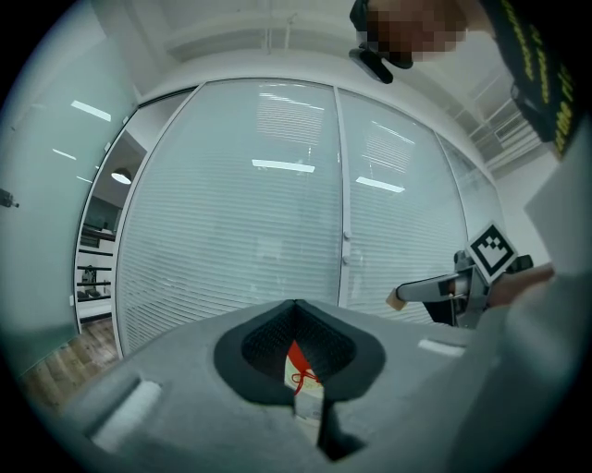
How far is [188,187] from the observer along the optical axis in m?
0.507

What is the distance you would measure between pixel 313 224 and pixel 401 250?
0.443 meters

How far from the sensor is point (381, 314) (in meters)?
0.496

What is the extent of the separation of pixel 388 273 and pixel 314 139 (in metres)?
0.730

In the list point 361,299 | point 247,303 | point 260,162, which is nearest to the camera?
point 247,303

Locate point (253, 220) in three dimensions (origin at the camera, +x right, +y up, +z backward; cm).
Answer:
(-16.2, 5.6, -51.7)

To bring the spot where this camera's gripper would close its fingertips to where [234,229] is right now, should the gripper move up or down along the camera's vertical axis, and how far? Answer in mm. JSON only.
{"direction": "up", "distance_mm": 74}

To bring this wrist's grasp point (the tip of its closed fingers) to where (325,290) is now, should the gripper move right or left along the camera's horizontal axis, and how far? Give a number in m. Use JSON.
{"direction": "right", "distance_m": 0.100}

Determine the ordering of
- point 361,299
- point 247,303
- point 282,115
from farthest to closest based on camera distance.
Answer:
point 282,115 > point 361,299 > point 247,303

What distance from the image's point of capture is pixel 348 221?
539 millimetres

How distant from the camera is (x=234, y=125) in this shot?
59.3cm

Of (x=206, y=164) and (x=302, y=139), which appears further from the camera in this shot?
(x=302, y=139)

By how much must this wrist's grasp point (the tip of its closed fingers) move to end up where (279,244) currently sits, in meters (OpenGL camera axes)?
(-0.069, 0.018, -0.402)

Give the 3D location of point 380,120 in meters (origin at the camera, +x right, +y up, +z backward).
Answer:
(0.599, 0.816, -0.734)

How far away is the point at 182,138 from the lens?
1.801ft

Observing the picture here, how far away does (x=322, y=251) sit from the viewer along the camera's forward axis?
525 mm

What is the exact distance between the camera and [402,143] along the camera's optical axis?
711mm

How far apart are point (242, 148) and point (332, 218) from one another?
1.722 feet

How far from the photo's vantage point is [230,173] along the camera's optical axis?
21.28 inches

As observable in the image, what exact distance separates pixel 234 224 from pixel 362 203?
0.541 m

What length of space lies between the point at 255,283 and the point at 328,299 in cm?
27.9

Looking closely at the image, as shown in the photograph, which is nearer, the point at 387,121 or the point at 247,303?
the point at 247,303

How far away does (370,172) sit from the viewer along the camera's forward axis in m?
0.619

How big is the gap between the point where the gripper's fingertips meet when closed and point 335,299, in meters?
0.454

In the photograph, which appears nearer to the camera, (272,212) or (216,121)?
(272,212)

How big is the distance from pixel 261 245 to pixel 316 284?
0.252m

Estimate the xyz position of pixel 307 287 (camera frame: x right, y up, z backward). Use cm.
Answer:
(4.1, -19.6, -49.4)
